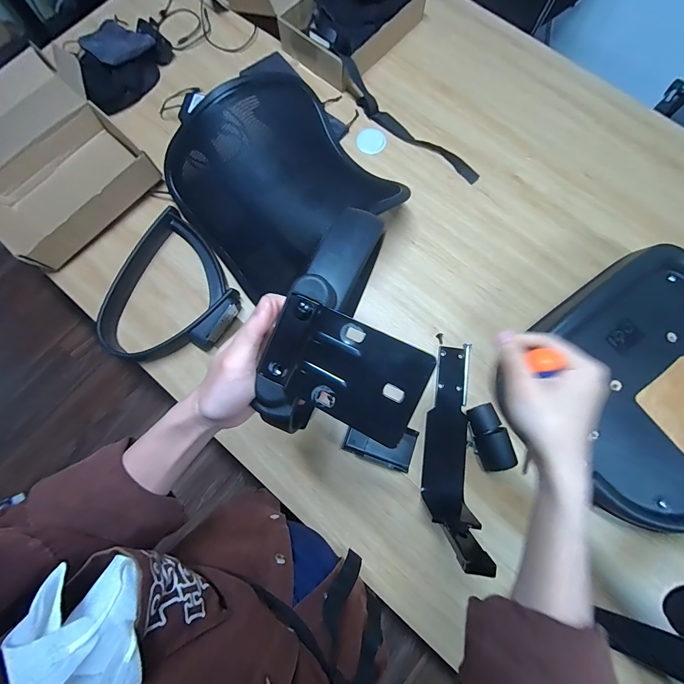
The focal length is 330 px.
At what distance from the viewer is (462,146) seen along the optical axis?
764 millimetres

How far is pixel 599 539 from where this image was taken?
0.605m

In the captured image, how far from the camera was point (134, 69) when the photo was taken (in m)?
0.783

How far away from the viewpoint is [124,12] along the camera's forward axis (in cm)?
87.4

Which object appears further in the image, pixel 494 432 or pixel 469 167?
pixel 469 167

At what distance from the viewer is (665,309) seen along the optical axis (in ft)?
1.973

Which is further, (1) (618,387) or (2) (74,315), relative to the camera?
(2) (74,315)

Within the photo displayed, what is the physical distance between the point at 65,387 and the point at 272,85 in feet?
4.977

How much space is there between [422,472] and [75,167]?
1.029 metres

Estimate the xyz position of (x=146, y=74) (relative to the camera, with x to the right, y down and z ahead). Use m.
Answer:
(-0.476, -0.652, 0.806)

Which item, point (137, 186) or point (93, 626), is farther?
point (137, 186)

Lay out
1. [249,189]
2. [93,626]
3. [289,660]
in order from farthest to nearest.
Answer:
[249,189] → [289,660] → [93,626]

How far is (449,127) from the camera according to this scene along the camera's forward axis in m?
0.777

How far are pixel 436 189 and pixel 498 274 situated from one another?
0.232 metres

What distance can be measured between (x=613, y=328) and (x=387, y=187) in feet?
1.595

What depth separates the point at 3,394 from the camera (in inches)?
59.54

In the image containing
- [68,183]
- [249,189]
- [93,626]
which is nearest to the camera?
[93,626]

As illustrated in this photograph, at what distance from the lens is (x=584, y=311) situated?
1.841ft

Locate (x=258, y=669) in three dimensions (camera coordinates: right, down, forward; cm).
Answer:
(-5.8, 22.8, 23.1)

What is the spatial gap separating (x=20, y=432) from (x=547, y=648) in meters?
1.937

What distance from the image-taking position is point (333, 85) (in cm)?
80.7

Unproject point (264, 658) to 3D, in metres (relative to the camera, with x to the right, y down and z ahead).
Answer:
(-0.057, 0.233, 0.243)

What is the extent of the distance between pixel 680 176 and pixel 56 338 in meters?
2.228
